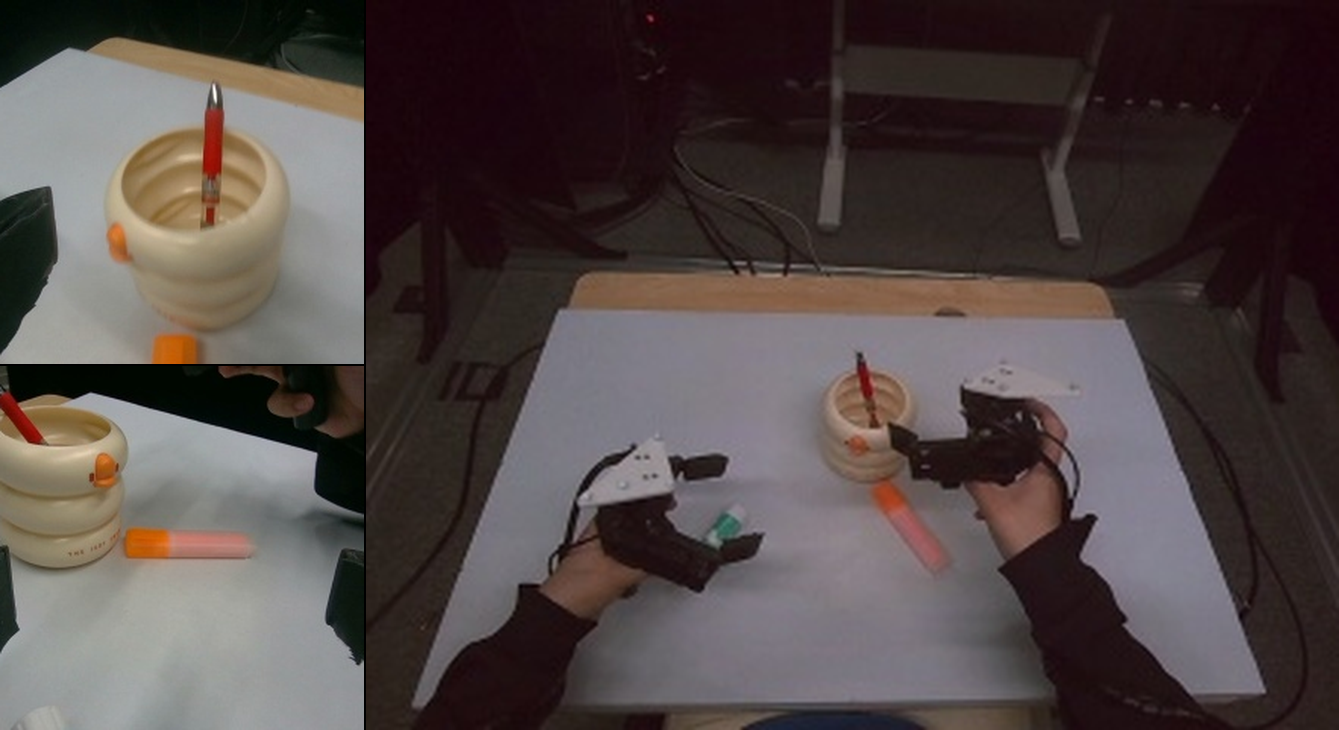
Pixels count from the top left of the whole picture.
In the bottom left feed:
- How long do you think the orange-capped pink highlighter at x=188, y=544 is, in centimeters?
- about 11.4 cm
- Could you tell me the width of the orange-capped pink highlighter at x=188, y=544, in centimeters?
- about 2.3 cm
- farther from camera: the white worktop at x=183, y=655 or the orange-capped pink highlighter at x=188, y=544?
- the orange-capped pink highlighter
